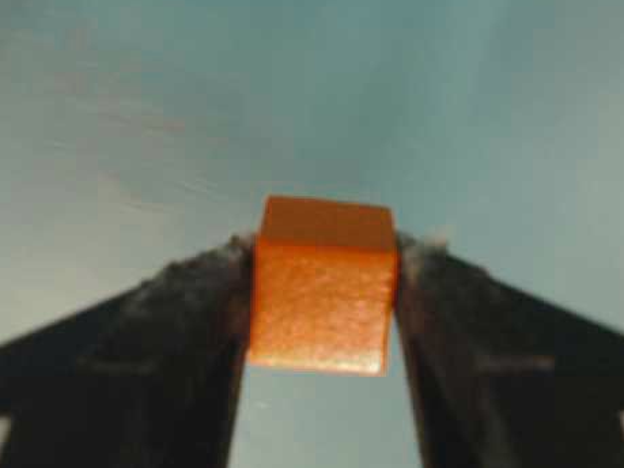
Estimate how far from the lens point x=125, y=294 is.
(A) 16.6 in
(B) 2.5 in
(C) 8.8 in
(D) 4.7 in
D

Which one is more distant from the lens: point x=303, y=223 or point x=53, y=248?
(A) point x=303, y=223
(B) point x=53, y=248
B

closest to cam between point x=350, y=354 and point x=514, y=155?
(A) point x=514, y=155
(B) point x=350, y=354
B

